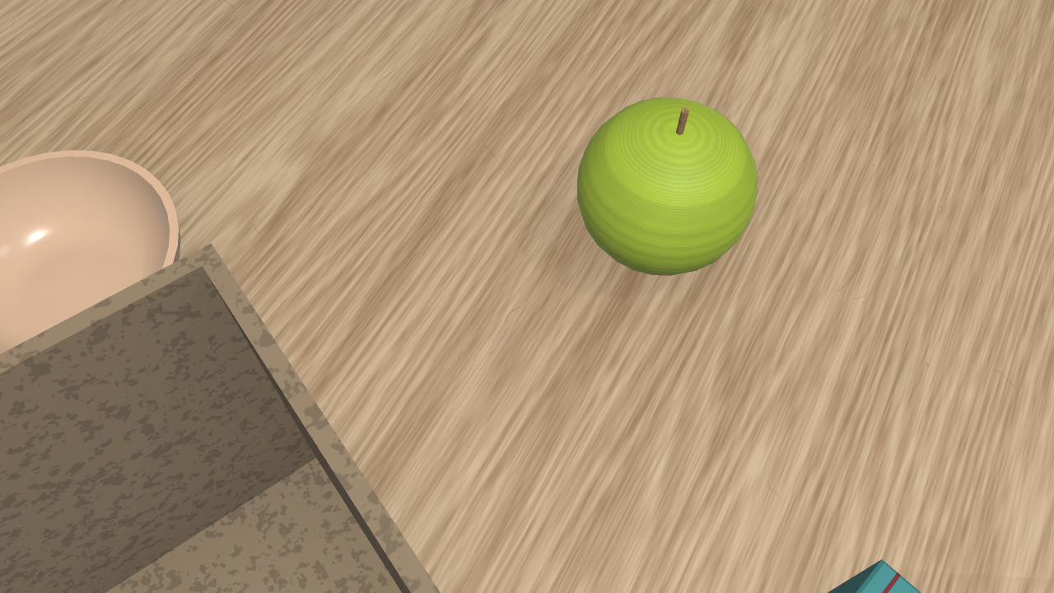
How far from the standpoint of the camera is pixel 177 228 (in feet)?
0.942

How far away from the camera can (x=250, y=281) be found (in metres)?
0.311

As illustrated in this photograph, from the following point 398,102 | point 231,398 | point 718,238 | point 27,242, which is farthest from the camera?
point 398,102

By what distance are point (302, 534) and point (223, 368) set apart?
0.080 m

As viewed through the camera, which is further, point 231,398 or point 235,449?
point 235,449

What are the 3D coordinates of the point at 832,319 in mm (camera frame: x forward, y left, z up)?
(306, -112, -9)

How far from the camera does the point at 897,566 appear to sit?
0.262 metres

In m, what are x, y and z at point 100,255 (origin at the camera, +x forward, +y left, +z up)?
(0.311, 0.159, 0.015)

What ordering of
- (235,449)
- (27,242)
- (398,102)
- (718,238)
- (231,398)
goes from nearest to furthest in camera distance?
(231,398) < (235,449) < (718,238) < (27,242) < (398,102)

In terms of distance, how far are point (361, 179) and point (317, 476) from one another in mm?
124

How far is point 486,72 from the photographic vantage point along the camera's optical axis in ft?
1.202

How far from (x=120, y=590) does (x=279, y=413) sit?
3.04 inches

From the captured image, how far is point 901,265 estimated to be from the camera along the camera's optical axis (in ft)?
1.046

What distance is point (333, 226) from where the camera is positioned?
324mm

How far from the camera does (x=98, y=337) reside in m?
0.169

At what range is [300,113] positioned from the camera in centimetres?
35.3

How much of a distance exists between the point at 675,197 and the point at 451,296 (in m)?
0.091

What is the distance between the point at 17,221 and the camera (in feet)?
1.010

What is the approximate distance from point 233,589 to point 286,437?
0.049 metres

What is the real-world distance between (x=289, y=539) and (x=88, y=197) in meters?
0.153

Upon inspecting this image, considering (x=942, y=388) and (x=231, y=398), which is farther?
(x=942, y=388)

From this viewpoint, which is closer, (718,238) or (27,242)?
(718,238)

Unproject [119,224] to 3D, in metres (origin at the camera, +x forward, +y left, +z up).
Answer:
(0.314, 0.153, 0.027)
